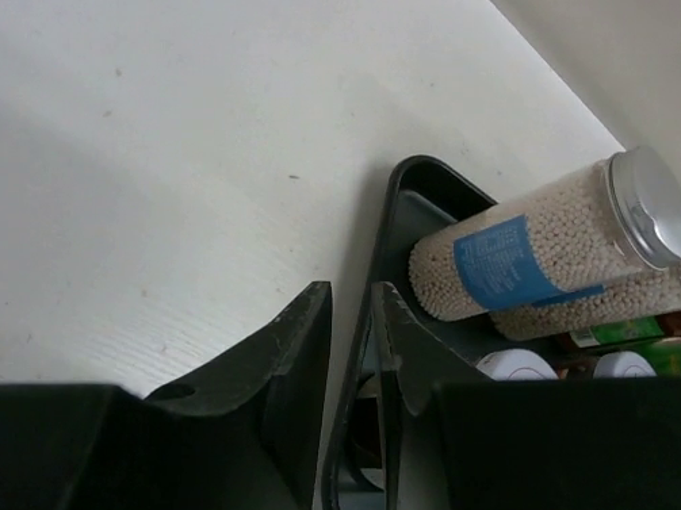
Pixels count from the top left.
What's the camera depth reading for the shakers located at (538,253)? Reply in plain English.
26.1 cm from the camera.
How far back from the lens is pixel (382,117)? Reply in plain English.
36.6 cm, roughly.
Which of pixel (498,25) and pixel (106,365) is at the front, depth-wise? Reply in plain English.
Going with pixel (106,365).
When you look at this photo, can you tell me which of the two, pixel (636,360) or pixel (171,261), is positioned farther away from the camera that took it? Reply in plain English.
Pixel (636,360), by depth.
From where this photo was taken, how far away is pixel (641,390)? Reply in plain English.
It's about 3.2 cm away.
How far do you reckon the shakers located at (538,253) is from pixel (106,365)? Reply in plain English.
I'd say 20.4 cm.
Say the depth of pixel (563,263). Reply in plain English.
Roughly 25.4 cm from the viewpoint.
Estimate the real-world distance between pixel (382,117) and pixel (641,390). Reply in plain English.
My estimate is 35.0 cm.
